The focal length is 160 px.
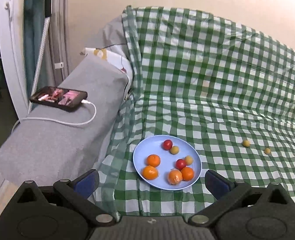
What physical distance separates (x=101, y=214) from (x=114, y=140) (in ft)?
1.393

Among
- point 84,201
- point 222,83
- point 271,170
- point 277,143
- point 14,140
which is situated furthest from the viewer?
point 222,83

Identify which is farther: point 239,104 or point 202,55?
point 239,104

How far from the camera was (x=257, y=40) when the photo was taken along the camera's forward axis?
23.61 inches

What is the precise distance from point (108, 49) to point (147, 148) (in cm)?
46.7

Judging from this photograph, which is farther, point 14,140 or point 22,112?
point 22,112

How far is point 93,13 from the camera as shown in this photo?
2.534 ft

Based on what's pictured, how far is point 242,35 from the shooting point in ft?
1.983

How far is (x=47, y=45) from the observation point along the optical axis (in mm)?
672

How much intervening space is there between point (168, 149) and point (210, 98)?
417 mm

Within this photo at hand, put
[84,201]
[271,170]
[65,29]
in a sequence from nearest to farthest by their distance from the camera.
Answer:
[84,201] → [271,170] → [65,29]

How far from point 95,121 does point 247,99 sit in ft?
2.415

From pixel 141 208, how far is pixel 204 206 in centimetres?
15.5

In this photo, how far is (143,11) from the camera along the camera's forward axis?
623 mm

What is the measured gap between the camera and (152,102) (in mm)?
690

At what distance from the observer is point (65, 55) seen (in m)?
0.882

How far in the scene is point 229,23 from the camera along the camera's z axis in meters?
0.599

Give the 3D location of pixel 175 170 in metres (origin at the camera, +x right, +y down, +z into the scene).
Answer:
(0.071, 0.126, 0.394)

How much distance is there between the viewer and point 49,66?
737mm

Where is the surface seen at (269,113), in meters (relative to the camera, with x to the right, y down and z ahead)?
(0.683, -0.050, 0.727)

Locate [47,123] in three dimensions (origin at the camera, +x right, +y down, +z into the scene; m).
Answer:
(-0.210, 0.004, 0.296)

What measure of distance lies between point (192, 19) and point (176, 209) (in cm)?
73.2
